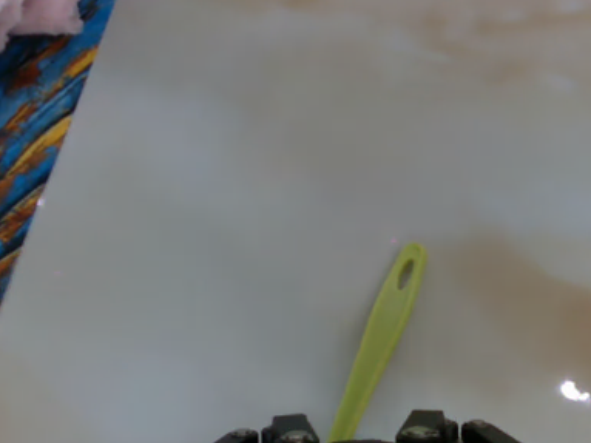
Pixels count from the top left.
Input: what depth is point (476, 260) at
Use cm. Roughly is fine.
Output: 30
Input: Point (341, 253) is how far from the camera, in cm? Roughly is fine.
Output: 30
Input: depth from camera for point (278, 304)
Use cm. Roughly is fine.
Output: 30
Input: Is point (142, 240) more than 55 centimeters from where the picture was taken?
Output: nope
Input: What is the depth value of point (485, 42), in cm? Roughly is fine.
Output: 30
Input: From this vantage point, how far off is point (122, 289), in cm? Roughly is fine.
Output: 31
